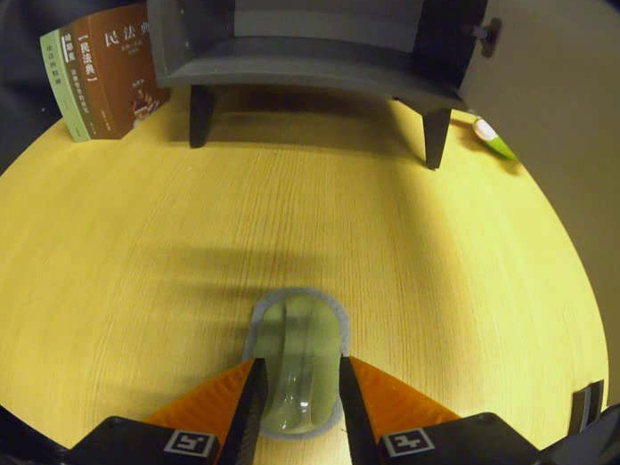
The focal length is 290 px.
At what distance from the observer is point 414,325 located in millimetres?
205

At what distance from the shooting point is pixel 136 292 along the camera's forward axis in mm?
205

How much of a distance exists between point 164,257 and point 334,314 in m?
0.151

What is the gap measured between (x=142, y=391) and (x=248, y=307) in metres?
0.113

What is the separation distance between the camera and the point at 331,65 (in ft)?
0.921

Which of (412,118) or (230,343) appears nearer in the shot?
(230,343)

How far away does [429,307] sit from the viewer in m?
0.215

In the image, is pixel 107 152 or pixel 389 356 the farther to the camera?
pixel 107 152

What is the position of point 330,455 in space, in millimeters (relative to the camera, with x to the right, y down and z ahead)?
(14, 167, 136)

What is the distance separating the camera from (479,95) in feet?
0.712

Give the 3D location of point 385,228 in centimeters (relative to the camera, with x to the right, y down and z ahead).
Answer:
(7.0, -0.5, 26.4)

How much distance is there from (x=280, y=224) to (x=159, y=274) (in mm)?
118

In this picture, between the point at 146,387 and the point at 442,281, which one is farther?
the point at 442,281

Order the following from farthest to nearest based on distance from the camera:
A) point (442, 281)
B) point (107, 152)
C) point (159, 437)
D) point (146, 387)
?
point (107, 152)
point (442, 281)
point (146, 387)
point (159, 437)

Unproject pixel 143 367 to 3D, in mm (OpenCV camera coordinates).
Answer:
(-123, 113, 168)

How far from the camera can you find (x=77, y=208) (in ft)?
0.846

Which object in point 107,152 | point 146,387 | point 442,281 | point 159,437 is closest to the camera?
point 159,437

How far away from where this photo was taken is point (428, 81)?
0.278 m

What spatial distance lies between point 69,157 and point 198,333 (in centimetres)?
38.7

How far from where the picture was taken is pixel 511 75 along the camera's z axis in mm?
161

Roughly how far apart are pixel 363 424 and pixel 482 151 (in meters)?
0.436

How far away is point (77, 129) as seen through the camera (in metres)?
0.331

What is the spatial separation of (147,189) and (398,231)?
26.4 cm
